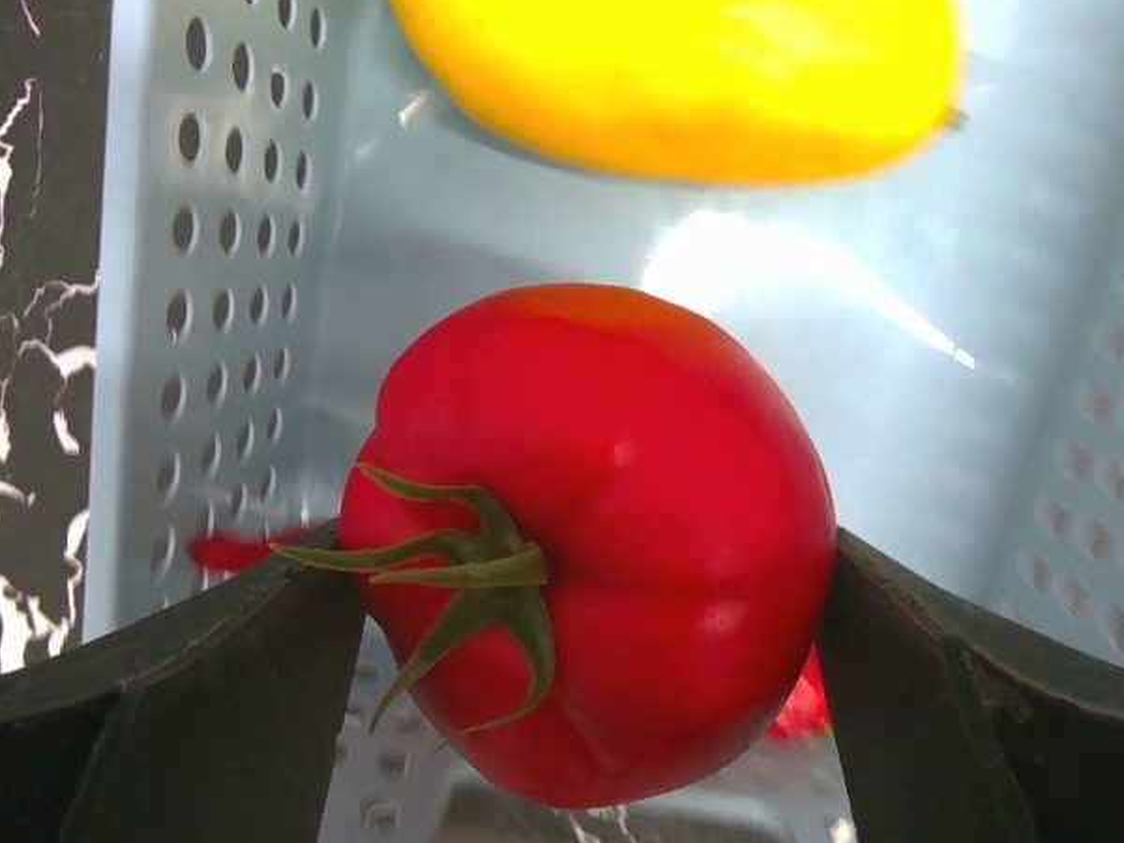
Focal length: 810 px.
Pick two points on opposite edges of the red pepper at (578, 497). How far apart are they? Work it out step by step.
True size ≈ 7.7 cm
Edges: (486, 298), (707, 774)
Size in the image = √((707 − 486)² + (774 − 298)²) = 525 px
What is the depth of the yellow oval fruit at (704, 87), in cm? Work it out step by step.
True size ≈ 10.6 cm
Edges: (444, 87), (961, 87)
Size in the image = 961 − 444 = 517 px
Distance = focal length × true size ÷ size in the image = 810 × 10.6 ÷ 517 = 16.6 cm
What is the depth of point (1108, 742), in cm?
6.2
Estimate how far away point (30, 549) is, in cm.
22.3
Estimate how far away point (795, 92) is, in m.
0.157
